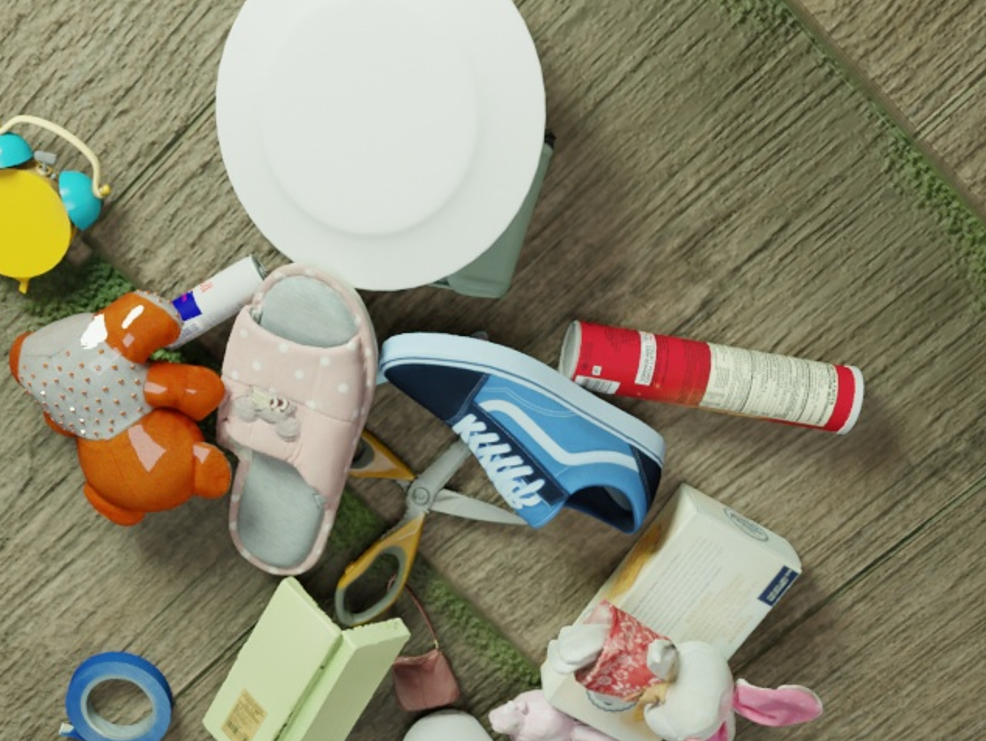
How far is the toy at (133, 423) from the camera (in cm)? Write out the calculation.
Opposite edges: (65, 317), (179, 506)
Actual size across the line of sight ~ 16.6 cm
Apparent size = sqrt((179 - 65)**2 + (506 - 317)**2) = 221 px
Focal length ~ 1430 px
Depth = focal length * actual size / apparent size = 1430 * 16.6 / 221 = 107.4 cm
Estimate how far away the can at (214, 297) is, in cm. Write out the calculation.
Opposite edges: (252, 255), (166, 348)
Actual size across the line of sight ~ 9.5 cm
Apparent size = sqrt((252 - 166)**2 + (348 - 255)**2) = 127 px
Depth = focal length * actual size / apparent size = 1430 * 9.5 / 127 = 107.0 cm
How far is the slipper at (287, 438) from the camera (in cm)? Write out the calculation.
Opposite edges: (330, 274), (246, 560)
Actual size across the line of sight ~ 22.4 cm
Apparent size = sqrt((330 - 246)**2 + (560 - 274)**2) = 298 px
Depth = focal length * actual size / apparent size = 1430 * 22.4 / 298 = 107.5 cm
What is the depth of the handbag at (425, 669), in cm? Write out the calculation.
Opposite edges: (407, 587), (454, 704)
Actual size across the line of sight ~ 10.5 cm
Apparent size = sqrt((454 - 407)**2 + (704 - 587)**2) = 126 px
Depth = focal length * actual size / apparent size = 1430 * 10.5 / 126 = 119.2 cm
